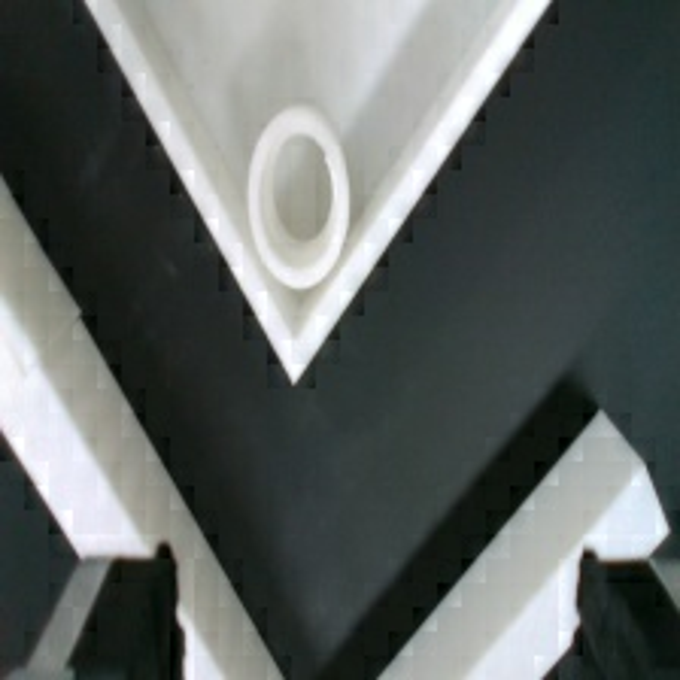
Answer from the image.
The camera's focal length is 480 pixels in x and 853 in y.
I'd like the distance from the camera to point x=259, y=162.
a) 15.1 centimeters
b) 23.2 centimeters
a
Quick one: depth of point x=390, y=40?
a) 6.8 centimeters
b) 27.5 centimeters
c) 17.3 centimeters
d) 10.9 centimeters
c
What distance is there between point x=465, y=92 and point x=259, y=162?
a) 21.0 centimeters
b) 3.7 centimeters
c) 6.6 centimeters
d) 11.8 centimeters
c
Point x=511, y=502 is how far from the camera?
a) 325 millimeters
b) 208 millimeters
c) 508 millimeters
b
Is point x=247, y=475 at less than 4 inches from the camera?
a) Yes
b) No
b
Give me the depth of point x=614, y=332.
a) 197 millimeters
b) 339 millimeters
a
